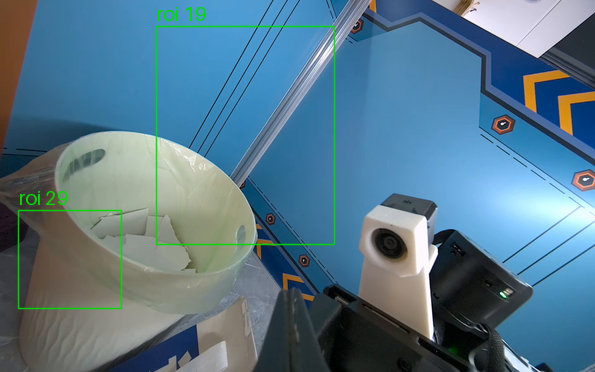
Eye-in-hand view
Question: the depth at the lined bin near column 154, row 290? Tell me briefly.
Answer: That's 209mm.

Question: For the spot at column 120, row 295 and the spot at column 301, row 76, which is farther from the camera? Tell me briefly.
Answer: Looks like the spot at column 301, row 76.

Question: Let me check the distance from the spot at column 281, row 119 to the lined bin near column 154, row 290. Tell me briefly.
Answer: 669mm or so.

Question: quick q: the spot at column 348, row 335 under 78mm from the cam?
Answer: no

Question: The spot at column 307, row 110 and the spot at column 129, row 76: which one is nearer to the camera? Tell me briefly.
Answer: The spot at column 129, row 76 sits closer.

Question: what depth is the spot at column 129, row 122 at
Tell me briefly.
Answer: Its depth is about 446mm.

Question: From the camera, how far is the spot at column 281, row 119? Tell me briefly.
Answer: Its depth is about 785mm.

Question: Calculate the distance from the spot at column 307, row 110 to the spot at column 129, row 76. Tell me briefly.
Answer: Around 522mm, point to point.

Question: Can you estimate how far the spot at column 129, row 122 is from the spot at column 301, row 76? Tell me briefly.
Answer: Close to 537mm.

